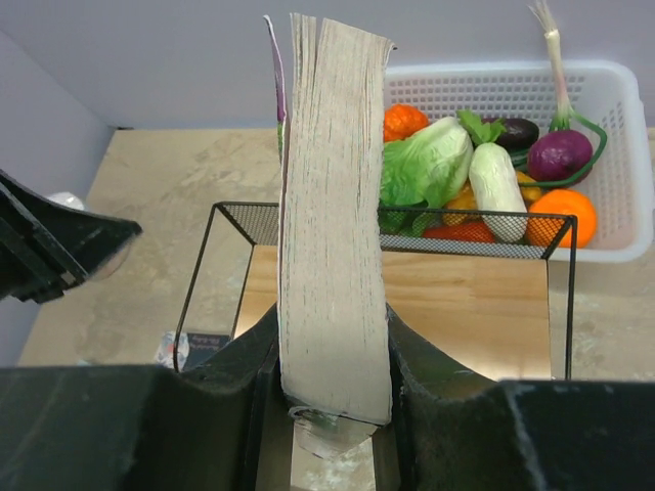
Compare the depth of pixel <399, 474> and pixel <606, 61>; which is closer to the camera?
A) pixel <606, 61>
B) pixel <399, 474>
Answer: B) pixel <399, 474>
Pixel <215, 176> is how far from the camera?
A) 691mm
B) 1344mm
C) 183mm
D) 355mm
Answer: A) 691mm
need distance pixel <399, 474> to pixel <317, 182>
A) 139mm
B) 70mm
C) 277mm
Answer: B) 70mm
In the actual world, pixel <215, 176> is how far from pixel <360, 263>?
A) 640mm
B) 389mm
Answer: A) 640mm
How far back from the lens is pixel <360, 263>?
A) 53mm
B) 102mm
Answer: B) 102mm
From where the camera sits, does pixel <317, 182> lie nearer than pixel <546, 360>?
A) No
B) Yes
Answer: B) Yes
